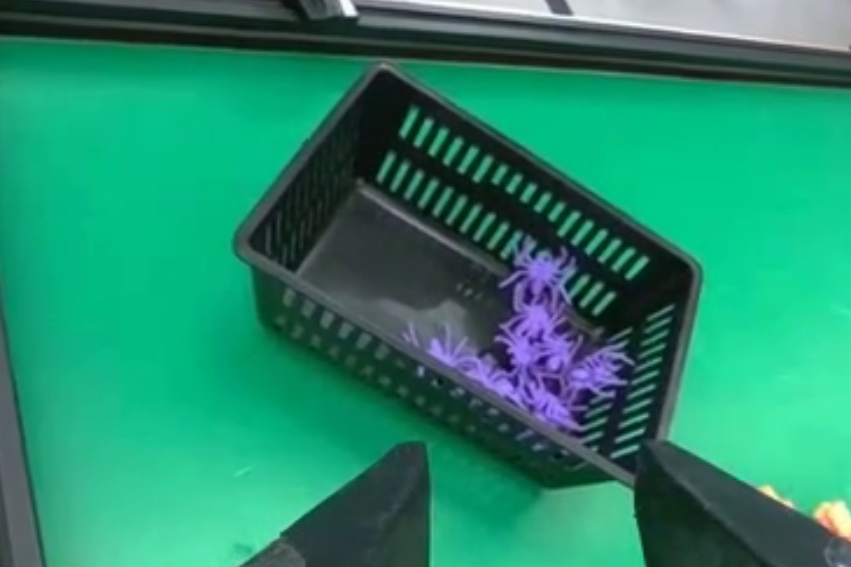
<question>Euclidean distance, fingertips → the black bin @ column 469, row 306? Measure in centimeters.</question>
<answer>I estimate 20.7 cm.</answer>
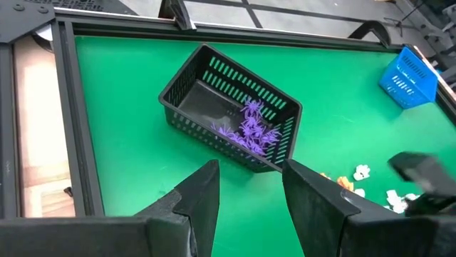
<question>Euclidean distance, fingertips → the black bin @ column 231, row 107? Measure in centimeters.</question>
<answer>I estimate 21.9 cm.</answer>
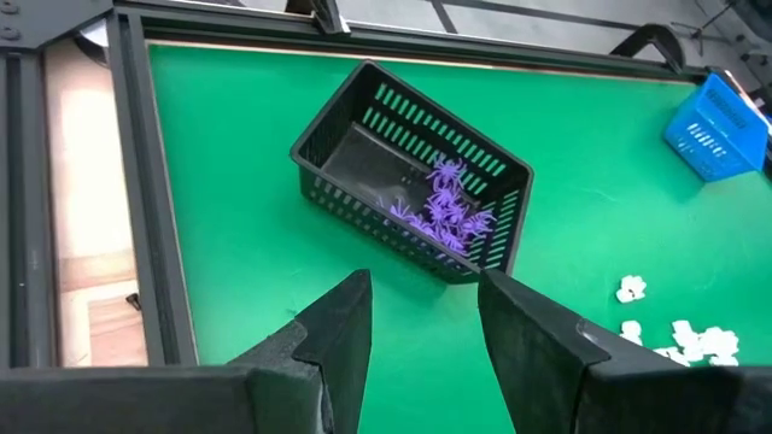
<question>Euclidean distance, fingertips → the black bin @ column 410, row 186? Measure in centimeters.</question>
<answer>I estimate 20.3 cm.</answer>
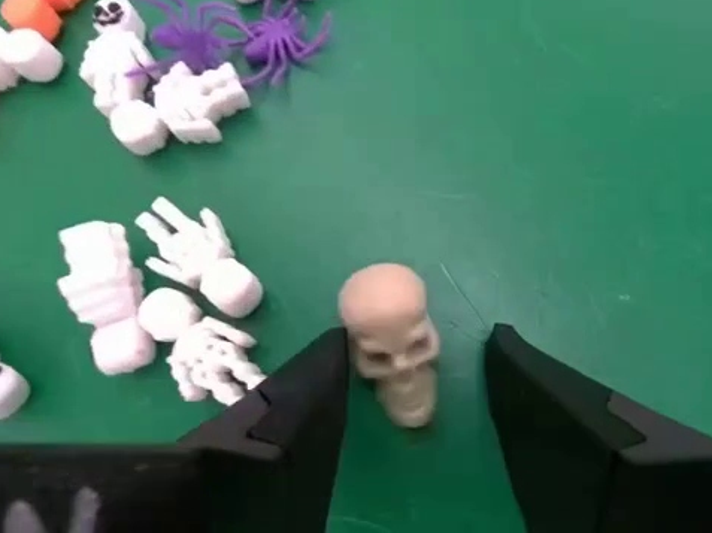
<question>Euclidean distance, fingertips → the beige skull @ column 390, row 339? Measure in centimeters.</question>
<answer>I estimate 1.6 cm.</answer>
